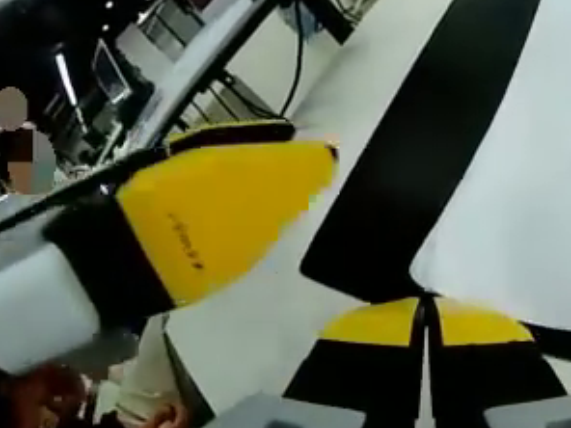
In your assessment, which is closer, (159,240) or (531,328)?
(159,240)

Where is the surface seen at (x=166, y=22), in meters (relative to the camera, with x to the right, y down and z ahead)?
(-1.865, -2.563, 5.265)

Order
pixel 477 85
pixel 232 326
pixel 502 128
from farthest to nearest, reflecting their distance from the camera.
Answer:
pixel 232 326 > pixel 477 85 > pixel 502 128

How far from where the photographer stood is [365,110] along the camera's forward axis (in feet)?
1.08

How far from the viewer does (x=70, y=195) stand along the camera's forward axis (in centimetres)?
13.3

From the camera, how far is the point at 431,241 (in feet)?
0.62

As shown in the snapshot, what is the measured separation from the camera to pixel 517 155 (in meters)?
0.17

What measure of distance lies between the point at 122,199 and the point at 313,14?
570 mm

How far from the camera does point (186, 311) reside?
390 mm

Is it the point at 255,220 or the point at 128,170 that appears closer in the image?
the point at 255,220

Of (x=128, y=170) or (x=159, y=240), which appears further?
(x=128, y=170)

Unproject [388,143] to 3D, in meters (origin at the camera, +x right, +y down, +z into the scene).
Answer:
(0.071, -0.048, 0.272)

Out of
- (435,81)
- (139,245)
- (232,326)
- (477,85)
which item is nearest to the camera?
(139,245)

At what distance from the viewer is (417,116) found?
26.1 centimetres

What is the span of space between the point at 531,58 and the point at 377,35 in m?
0.25

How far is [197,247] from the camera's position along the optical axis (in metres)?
0.09

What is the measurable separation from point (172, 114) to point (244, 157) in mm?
304

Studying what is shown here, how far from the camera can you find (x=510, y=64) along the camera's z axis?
21.0cm

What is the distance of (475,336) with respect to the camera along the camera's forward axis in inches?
3.39

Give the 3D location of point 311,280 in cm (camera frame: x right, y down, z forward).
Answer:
(1.5, 4.2, 25.6)

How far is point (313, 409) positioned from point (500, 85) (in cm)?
21.7

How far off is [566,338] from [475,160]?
0.11m

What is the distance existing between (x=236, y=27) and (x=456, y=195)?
27.8 centimetres
